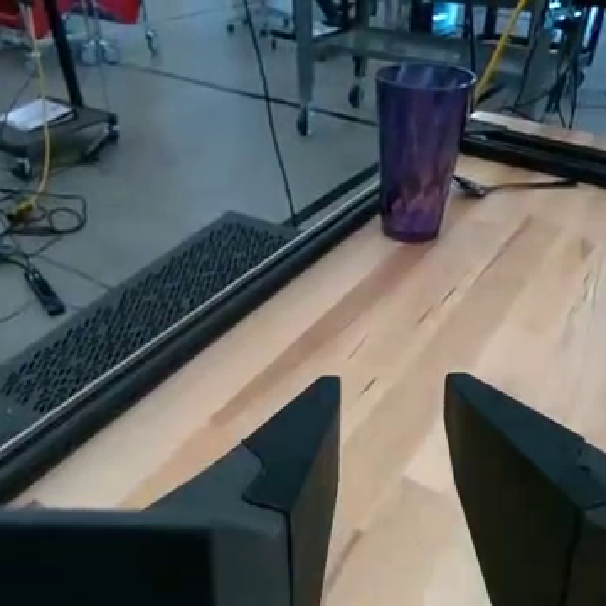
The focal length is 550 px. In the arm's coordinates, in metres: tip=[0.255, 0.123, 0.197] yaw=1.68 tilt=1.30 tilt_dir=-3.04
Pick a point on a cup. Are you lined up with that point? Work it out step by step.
Cup: at (418, 150)
Where the gripper would land if lowered vertically: below the image
Offset right in the image ≈ 0.058 m
Offset up in the image ≈ 0.418 m
Image right, in the arm's axes = (cos(yaw), sin(yaw)) = (cos(1.68), sin(1.68)) = (-0.109, 0.994)
Image up, in the arm's axes = (-sin(yaw), cos(yaw)) = (-0.994, -0.109)
Move = offset right * image right + offset up * image up = 0.058 * (-0.109, 0.994) + 0.418 * (-0.994, -0.109) = (-0.422, 0.012) m
Goal = tip + move = (0.255, 0.123) + (-0.422, 0.012) = (-0.167, 0.135) m
Length of the move = sqrt((-0.422)^2 + 0.012^2) = 0.422 m
Lined up (within 0.02 m)? 0.422 >= 0.02, so no
